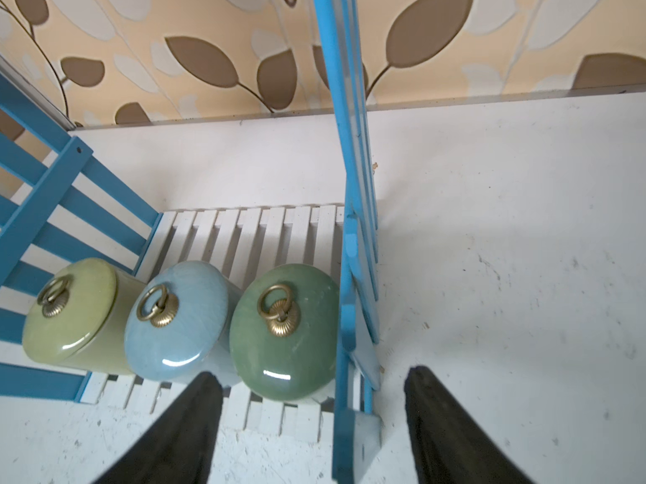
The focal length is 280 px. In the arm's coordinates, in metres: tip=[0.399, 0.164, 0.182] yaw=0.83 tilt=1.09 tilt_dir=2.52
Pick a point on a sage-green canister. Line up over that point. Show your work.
Sage-green canister: at (77, 317)
Where the gripper would land: (358, 419)
Gap right in the picture ≈ -0.203 m
Gap up in the picture ≈ 0.059 m
Picture right, in the arm's axes = (cos(yaw), sin(yaw)) = (cos(0.83), sin(0.83)) = (0.675, 0.738)
Picture up, in the arm's axes = (-sin(yaw), cos(yaw)) = (-0.738, 0.675)
Move = gap right × picture right + gap up × picture up = -0.203 × (0.675, 0.738) + 0.059 × (-0.738, 0.675) = (-0.181, -0.110) m
Goal = tip + move = (0.399, 0.164) + (-0.181, -0.110) = (0.218, 0.054) m
Length of the move = √((-0.181)² + (-0.110)²) = 0.212 m
Lined up before the move (within 0.02 m)? 0.212 ≥ 0.02, so no
